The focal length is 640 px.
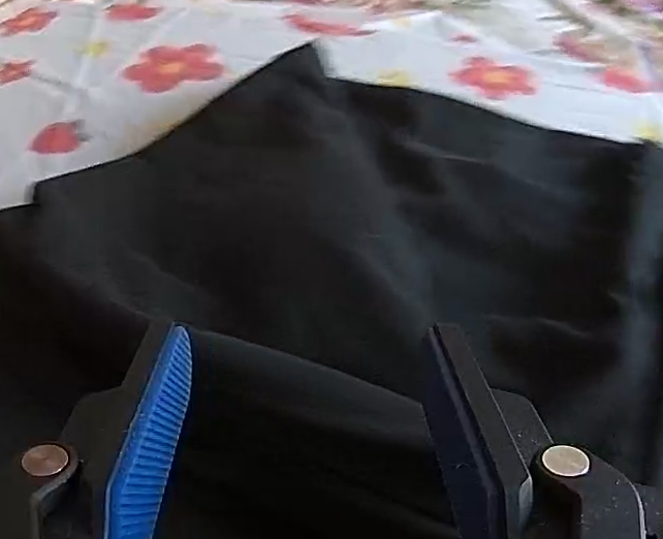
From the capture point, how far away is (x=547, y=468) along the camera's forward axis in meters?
0.077

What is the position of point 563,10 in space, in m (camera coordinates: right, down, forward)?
(0.449, -0.479, 1.109)

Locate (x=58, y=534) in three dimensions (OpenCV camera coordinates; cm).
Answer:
(-3.2, 3.3, 6.9)

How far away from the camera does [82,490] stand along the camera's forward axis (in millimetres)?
75

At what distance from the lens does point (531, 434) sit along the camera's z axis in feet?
0.280

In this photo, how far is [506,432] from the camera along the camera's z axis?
0.085 metres

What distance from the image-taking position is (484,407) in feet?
0.296

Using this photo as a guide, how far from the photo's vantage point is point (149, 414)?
9.1cm

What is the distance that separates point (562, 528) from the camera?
71 millimetres

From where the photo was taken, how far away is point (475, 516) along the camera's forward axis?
7.9 centimetres

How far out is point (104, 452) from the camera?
0.265 feet

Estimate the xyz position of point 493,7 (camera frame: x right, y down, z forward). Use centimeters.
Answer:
(30.6, -47.7, 110.9)
